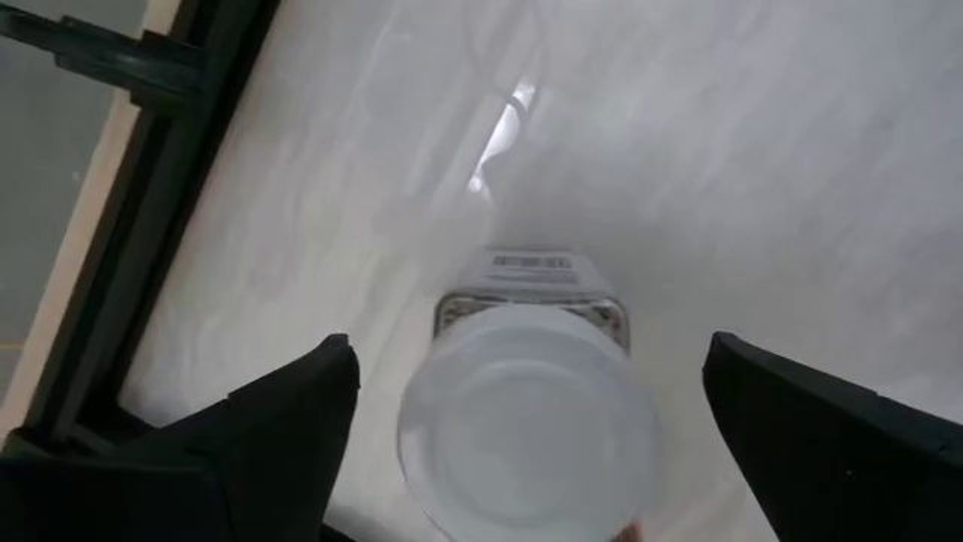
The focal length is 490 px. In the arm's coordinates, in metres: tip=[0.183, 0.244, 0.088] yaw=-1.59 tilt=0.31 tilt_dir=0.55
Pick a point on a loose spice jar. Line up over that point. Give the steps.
Loose spice jar: pixel (525, 426)
Where the gripper would land: (531, 362)
Gap right in the picture: about 0.001 m
Gap up in the picture: about -0.004 m
Picture right, in the arm's axes = (cos(yaw), sin(yaw)) = (cos(-1.59), sin(-1.59)) = (-0.019, -1.000)
Picture up, in the arm's axes = (-sin(yaw), cos(yaw)) = (1.000, -0.019)
Move = gap right * picture right + gap up * picture up = 0.001 * (-0.019, -1.000) + (-0.004) * (1.000, -0.019) = (-0.004, -0.001) m
Goal = tip + move = (0.183, 0.244) + (-0.004, -0.001) = (0.179, 0.243) m
Length of the move = sqrt((-0.004)^2 + (-0.001)^2) = 0.004 m
Lined up before moving (within 0.02 m)? 0.004 < 0.02, so yes
